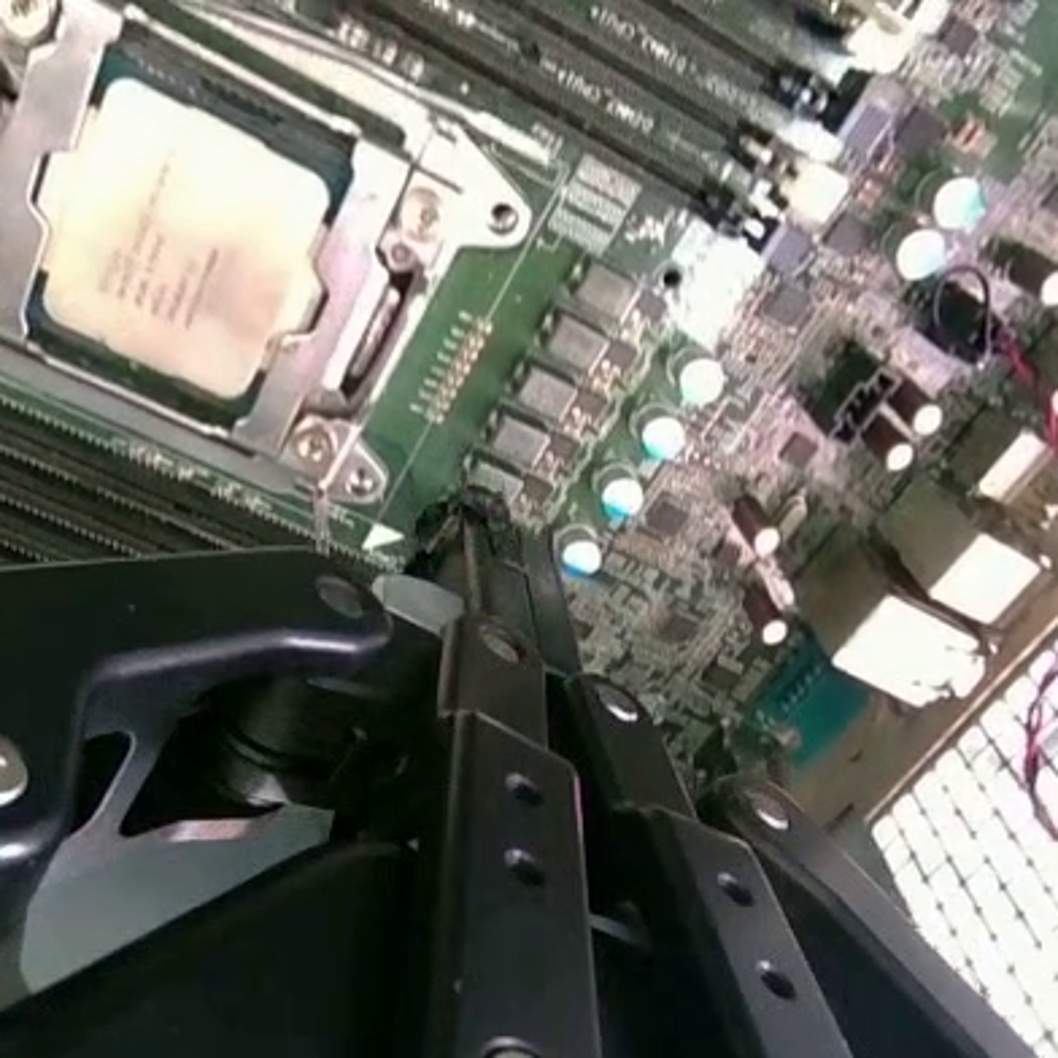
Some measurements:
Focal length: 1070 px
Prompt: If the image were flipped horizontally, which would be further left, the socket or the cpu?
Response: the socket

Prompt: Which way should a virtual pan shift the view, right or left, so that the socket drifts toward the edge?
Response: right

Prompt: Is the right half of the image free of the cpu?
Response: yes

